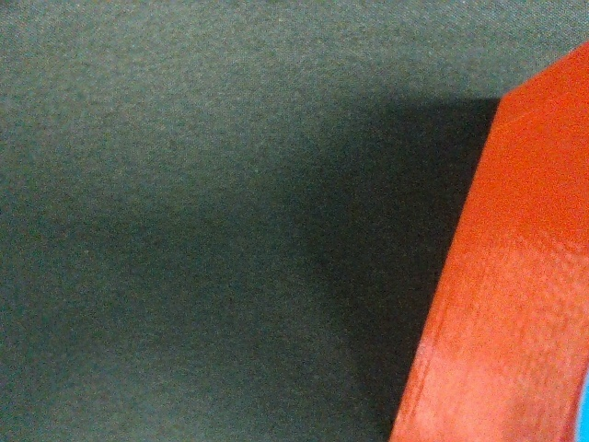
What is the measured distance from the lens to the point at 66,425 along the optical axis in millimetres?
155

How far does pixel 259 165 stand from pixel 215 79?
2.6 cm

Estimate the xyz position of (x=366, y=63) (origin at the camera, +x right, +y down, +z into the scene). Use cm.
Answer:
(1.9, -4.3, 15.4)

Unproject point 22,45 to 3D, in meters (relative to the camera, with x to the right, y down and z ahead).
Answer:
(-0.075, -0.049, 0.155)

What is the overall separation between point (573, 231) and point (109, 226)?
116mm

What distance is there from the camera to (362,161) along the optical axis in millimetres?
154

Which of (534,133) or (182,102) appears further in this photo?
(182,102)

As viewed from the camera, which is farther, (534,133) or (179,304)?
(179,304)

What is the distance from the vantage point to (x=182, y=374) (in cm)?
15.5

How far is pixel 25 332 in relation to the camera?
156mm

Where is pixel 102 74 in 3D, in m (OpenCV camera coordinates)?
(-0.053, -0.041, 0.155)

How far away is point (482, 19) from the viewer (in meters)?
0.153

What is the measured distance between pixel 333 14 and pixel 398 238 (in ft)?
0.209

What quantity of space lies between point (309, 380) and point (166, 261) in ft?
0.169

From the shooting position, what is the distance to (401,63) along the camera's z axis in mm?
154

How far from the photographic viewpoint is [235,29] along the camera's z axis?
154 millimetres

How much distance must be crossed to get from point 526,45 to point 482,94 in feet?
0.058

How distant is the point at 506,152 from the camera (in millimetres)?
132

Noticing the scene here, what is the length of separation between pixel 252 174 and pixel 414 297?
0.056 metres

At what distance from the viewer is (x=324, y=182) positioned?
154 millimetres
